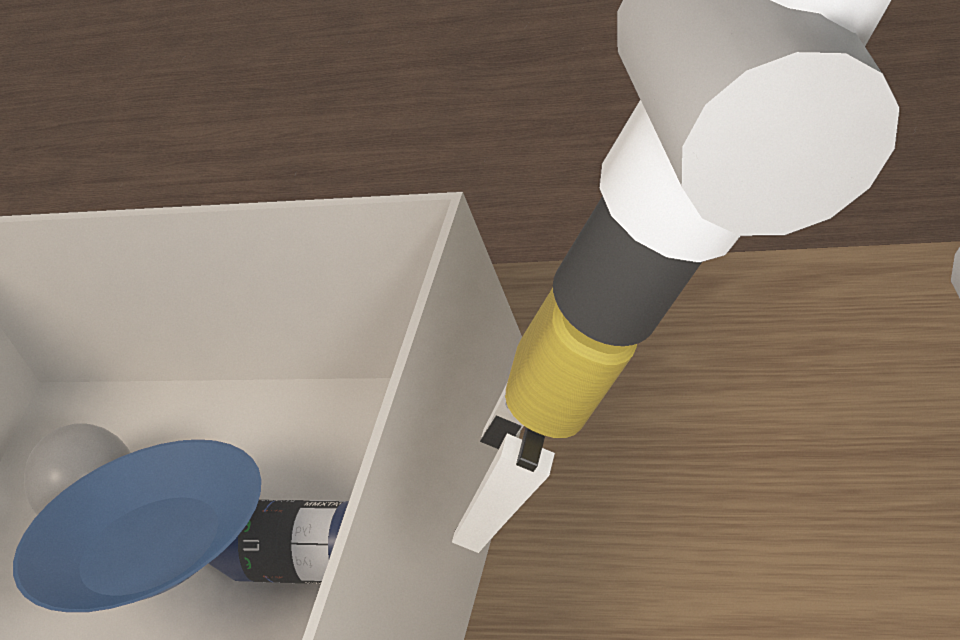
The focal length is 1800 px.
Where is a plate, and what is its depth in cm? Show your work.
Location: (137, 526)
Edges: (17, 586), (257, 466)
Span in pixels = sqrt((257 - 17)^2 + (586 - 466)^2) = 268 px
True span ≈ 16.2 cm
Distance from the camera = focal length * true span / span in pixels = 1800 * 16.2 / 268 = 108.8 cm
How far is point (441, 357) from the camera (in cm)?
105.6
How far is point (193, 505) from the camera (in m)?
1.142
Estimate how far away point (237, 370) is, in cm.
127.8
